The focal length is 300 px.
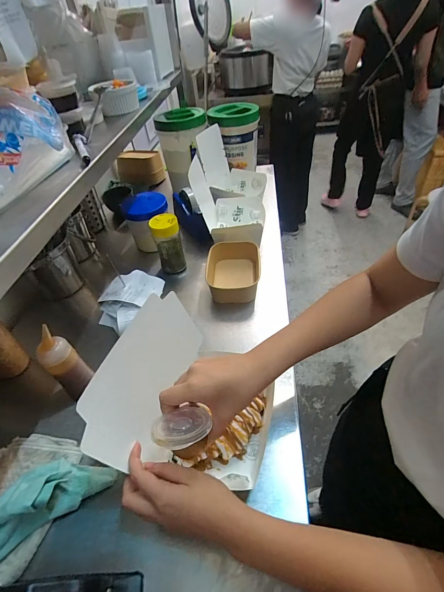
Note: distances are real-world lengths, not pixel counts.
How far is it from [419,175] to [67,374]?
232.0 cm

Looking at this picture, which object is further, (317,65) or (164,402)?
(317,65)

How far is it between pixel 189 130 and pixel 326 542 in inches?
37.73

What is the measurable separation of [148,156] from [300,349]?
38.58 inches

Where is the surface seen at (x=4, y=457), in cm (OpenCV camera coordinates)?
(-32.6, 24.2, 44.9)

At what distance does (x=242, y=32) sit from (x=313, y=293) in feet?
5.076

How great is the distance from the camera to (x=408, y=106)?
1817 millimetres

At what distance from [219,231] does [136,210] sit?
0.209m

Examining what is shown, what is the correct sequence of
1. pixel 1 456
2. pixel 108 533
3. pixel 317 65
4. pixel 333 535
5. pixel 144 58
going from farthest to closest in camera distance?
pixel 317 65, pixel 144 58, pixel 1 456, pixel 108 533, pixel 333 535

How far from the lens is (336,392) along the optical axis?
1330mm

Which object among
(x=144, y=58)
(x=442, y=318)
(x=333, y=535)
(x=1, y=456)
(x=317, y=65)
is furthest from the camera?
(x=317, y=65)

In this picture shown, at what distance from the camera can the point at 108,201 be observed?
0.960m

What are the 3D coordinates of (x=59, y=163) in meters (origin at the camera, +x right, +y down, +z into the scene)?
(-0.235, -0.191, 0.433)

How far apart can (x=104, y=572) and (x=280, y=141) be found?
2.047 metres

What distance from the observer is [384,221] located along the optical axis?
6.658 ft

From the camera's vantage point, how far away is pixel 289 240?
83.53 inches

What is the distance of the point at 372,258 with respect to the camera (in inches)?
76.57

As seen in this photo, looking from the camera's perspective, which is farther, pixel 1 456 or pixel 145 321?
pixel 1 456

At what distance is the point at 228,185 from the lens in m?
0.926

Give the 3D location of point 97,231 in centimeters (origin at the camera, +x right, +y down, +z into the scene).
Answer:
(-36.6, -19.1, 88.5)

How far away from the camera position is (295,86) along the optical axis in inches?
65.04

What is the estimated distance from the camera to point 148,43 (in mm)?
747

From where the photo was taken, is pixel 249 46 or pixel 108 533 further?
pixel 249 46
